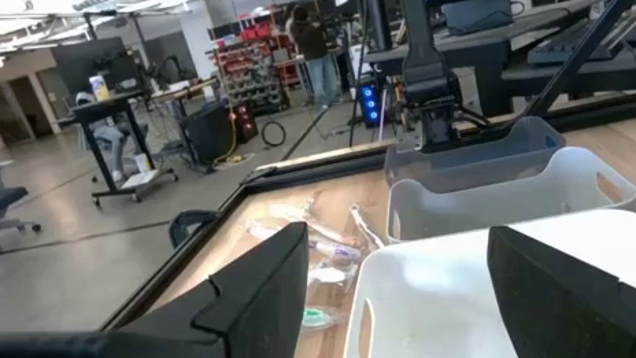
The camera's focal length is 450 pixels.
Query: How far laterally do the gripper fingers have to travel to be aligned with the white tray located at (465,313)? Roughly is fine.
Result: 7 centimetres right.
Query: Approach-axis distance from fingertips to the white tray located at (465,313), please. Roughly is fine.
Result: 18 centimetres.
Query: Using the camera on my hand, how far up or down is the white tray located at (465,313) from where I point? Roughly is fine.
Result: 17 centimetres down.
